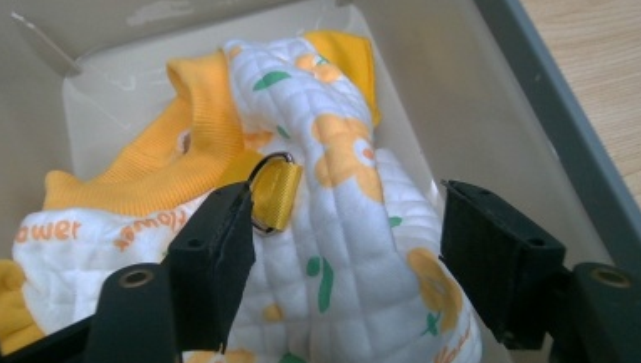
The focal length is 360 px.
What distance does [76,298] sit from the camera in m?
0.12

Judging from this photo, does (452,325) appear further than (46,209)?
No

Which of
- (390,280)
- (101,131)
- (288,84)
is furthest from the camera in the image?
(101,131)

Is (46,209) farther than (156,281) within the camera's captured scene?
Yes

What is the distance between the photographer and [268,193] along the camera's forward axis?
0.11 metres

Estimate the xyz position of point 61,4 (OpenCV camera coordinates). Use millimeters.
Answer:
(-122, -83, 167)

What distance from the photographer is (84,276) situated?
124 millimetres

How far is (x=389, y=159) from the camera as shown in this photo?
0.534 ft

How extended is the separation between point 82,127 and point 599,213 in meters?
0.22

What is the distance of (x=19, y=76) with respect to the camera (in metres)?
0.16

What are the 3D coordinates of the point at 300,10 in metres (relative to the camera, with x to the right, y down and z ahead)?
(-0.012, -0.100, 0.214)

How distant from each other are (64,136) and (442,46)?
0.613 feet

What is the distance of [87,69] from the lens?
196 mm

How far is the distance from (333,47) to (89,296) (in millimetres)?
146

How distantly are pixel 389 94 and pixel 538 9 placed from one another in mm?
117

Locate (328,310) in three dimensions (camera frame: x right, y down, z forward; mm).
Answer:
(2, 33, 94)

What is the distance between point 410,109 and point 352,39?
0.155ft

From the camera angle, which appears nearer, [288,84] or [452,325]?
[452,325]

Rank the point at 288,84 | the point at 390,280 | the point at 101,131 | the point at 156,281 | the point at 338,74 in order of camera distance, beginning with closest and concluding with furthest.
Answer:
the point at 156,281, the point at 390,280, the point at 288,84, the point at 338,74, the point at 101,131

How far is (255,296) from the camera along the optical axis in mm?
107

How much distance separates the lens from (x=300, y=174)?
0.10 meters

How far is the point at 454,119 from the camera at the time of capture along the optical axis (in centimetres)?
15.9

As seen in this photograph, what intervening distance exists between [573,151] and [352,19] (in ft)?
0.48
